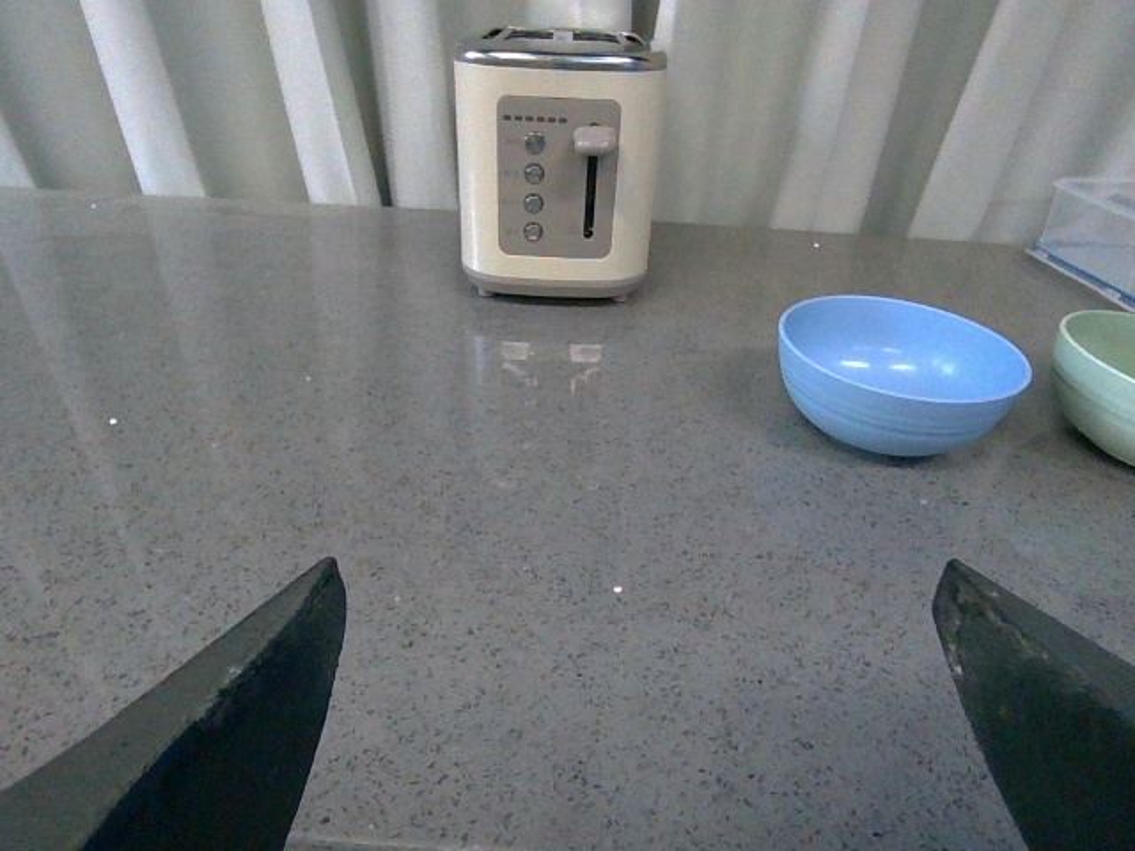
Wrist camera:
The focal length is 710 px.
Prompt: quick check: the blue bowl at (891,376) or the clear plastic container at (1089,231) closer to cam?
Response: the blue bowl

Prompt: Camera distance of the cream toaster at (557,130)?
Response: ~0.503 m

